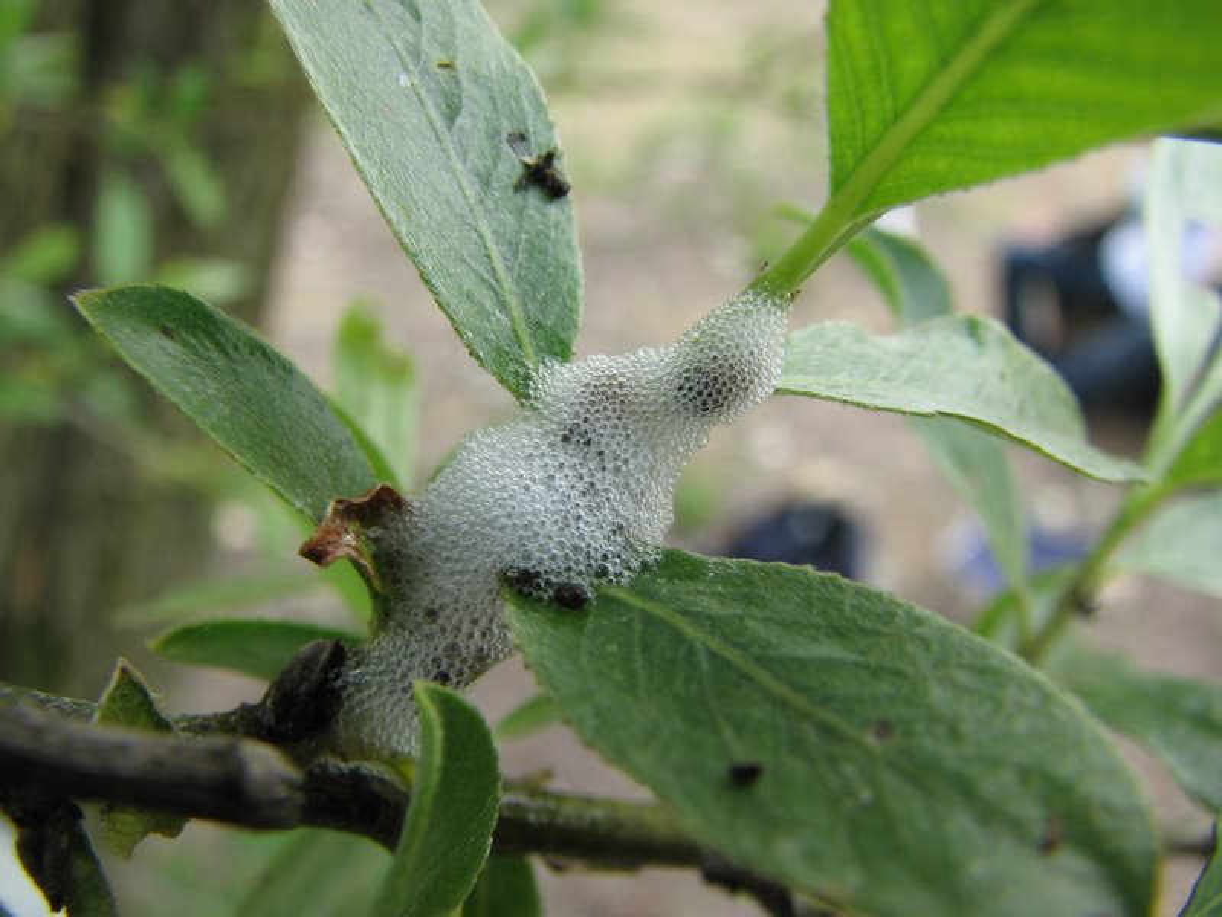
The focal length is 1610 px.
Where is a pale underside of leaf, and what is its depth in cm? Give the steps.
Location: (949, 384)
Endpoints: (790, 338), (1141, 473)
Span in the image = √((1141 − 790)² + (473 − 338)²) = 376 px
True span ≈ 3.0 cm
Depth = focal length × true span ÷ span in the image = 1610 × 3.0 ÷ 376 = 12.8 cm
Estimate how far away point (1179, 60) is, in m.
0.10
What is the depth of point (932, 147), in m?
0.11
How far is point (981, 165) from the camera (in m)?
0.11
